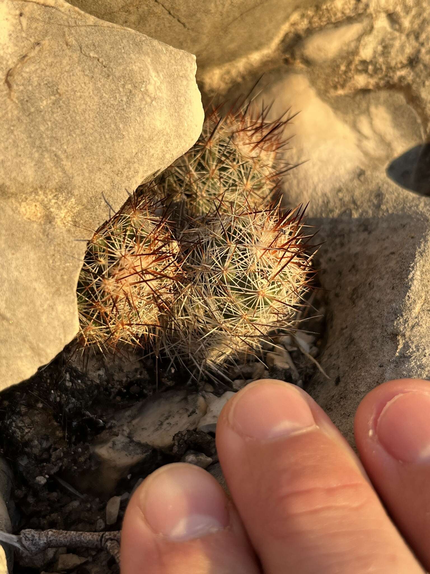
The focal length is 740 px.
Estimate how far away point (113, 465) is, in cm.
11.2
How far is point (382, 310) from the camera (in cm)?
11.3
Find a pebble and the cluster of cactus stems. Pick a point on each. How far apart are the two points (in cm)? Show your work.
Pebble: at (213, 411), depth ~ 11.6 cm
Cluster of cactus stems: at (201, 252), depth ~ 11.2 cm
Offset in the image plane ~ 2.5 cm
Depth offset = 11.6 - 11.2 = 0.4 cm
Distance = sqrt(offset in the image plane**2 + depth offset**2) = sqrt(2.5**2 + 0.4**2) = 2.5 cm
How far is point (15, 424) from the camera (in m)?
0.111
